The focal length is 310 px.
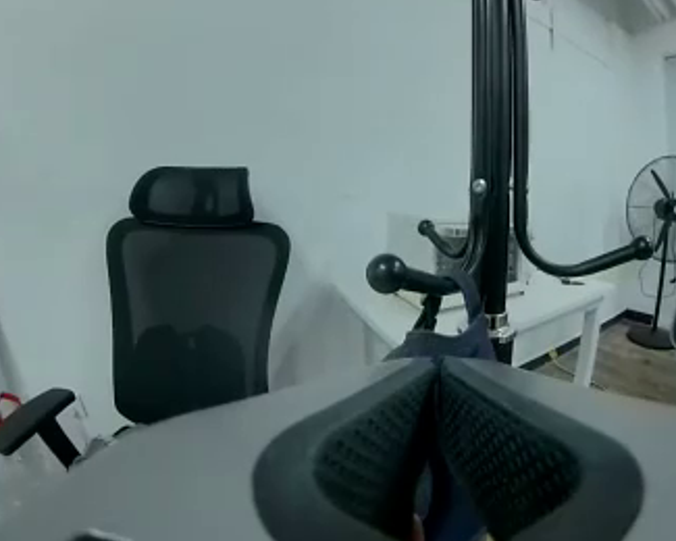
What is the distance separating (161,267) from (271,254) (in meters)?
0.33

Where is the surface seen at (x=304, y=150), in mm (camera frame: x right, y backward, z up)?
(-133, -1106, 421)

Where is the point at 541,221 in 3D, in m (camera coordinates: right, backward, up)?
(1.138, -1.517, 0.248)

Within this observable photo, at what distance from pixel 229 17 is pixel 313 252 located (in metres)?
0.90

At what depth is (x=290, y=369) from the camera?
4.211 feet

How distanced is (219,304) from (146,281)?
0.24 meters

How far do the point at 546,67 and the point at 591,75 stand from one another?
0.58 m

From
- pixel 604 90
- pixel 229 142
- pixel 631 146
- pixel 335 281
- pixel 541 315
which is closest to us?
pixel 541 315

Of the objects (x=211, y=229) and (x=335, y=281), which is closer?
(x=211, y=229)

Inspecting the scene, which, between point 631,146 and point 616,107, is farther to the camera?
point 631,146

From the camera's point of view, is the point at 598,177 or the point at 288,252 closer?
the point at 288,252

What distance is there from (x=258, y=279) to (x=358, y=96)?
2.512ft

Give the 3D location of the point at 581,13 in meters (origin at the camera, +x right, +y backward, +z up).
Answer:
(1.645, -1.320, 1.836)

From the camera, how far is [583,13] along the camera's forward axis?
132.5 cm

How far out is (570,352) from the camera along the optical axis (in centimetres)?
181.8

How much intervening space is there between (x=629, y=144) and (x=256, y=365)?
9.679 feet

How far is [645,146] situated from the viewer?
1.68 meters

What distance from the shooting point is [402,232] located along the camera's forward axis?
36.92 inches

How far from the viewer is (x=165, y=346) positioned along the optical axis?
91.4 centimetres

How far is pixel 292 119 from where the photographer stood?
1.07 metres

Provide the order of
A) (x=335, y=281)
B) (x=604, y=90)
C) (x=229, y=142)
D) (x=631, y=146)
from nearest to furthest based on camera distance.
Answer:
(x=229, y=142) → (x=335, y=281) → (x=604, y=90) → (x=631, y=146)

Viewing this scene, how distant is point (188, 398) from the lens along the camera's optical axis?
0.92 metres

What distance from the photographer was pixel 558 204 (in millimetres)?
1536
